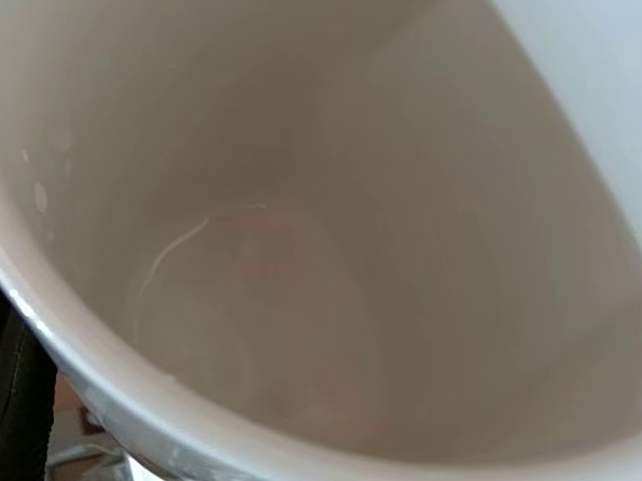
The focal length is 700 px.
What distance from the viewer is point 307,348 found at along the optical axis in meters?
0.147

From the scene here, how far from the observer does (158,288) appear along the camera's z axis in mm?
148

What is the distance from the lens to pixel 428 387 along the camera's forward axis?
133mm

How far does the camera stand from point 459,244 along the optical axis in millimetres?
129

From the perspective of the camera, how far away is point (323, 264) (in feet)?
0.504

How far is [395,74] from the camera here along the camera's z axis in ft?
0.419

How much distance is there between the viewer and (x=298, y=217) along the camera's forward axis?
0.156 m

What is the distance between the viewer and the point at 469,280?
0.128 meters
